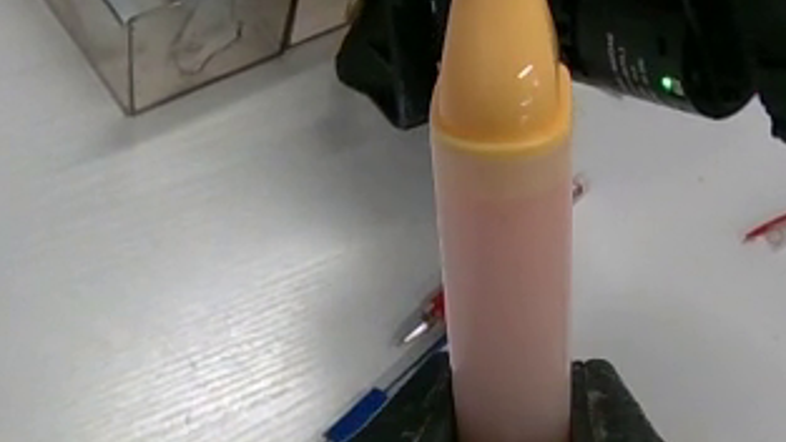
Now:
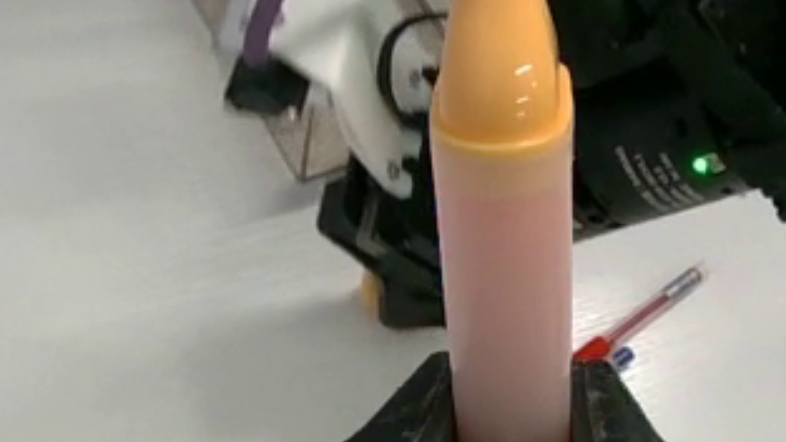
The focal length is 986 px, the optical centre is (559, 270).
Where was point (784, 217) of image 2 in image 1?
moved
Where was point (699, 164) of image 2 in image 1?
moved
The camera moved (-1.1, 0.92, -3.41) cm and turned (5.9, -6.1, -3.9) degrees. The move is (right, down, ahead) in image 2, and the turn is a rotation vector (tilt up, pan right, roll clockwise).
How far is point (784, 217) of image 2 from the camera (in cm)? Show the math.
Match in image 1: it moved, so can't triangulate
Depth ≈ 28.5 cm
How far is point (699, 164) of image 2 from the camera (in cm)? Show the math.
Match in image 1: it moved, so can't triangulate
Depth ≈ 29.0 cm
